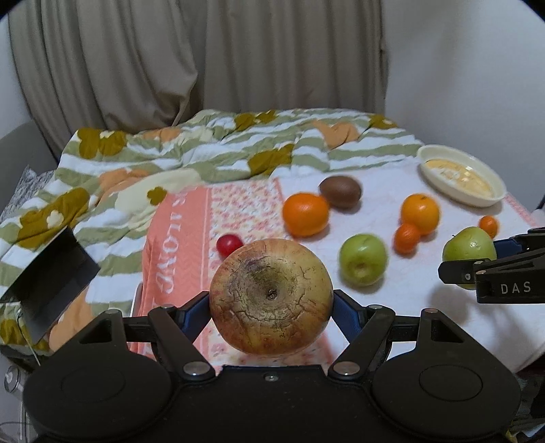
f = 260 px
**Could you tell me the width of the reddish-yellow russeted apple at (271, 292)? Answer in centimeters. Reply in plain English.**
The real width of the reddish-yellow russeted apple at (271, 292) is roughly 6.5cm.

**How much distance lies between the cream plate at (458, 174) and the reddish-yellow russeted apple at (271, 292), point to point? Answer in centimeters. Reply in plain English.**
The distance from the cream plate at (458, 174) to the reddish-yellow russeted apple at (271, 292) is 49.9cm.

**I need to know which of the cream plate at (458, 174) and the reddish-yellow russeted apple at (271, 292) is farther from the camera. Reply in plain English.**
In this photo, of the cream plate at (458, 174) and the reddish-yellow russeted apple at (271, 292), the more distant one is the cream plate.

